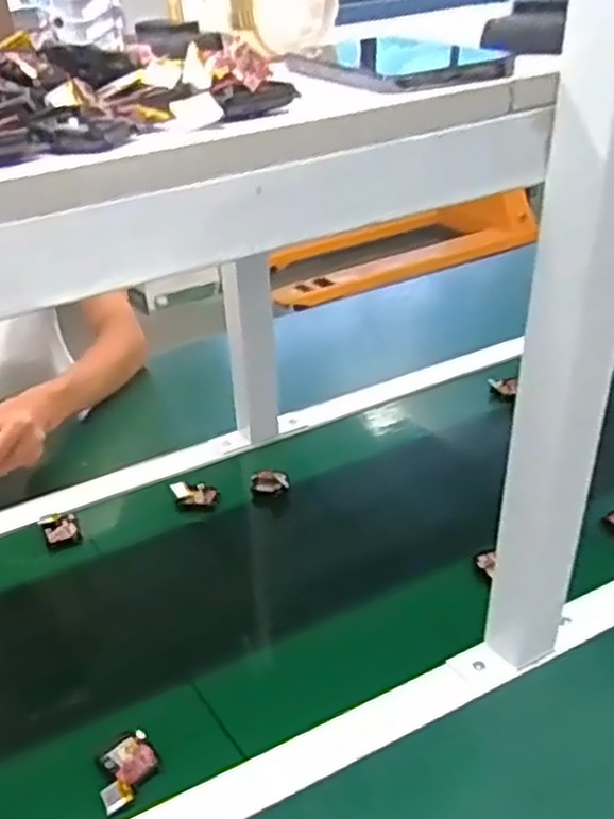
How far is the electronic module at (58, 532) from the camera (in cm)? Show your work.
Opposite edges: (43, 536), (79, 525)
Real span ≈ 4.1 cm
Span in the image = √((79 - 43)² + (536 - 525)²) = 38 px
Focal length ≈ 790 px
Distance = focal length · real span / span in the image = 790 · 4.1 / 38 = 85.2 cm
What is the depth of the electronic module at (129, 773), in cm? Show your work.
Opposite edges: (100, 796), (155, 748)
Real span ≈ 5.4 cm
Span in the image = √((155 - 100)² + (796 - 748)²) = 73 px
Distance = focal length · real span / span in the image = 790 · 5.4 / 73 = 58.4 cm
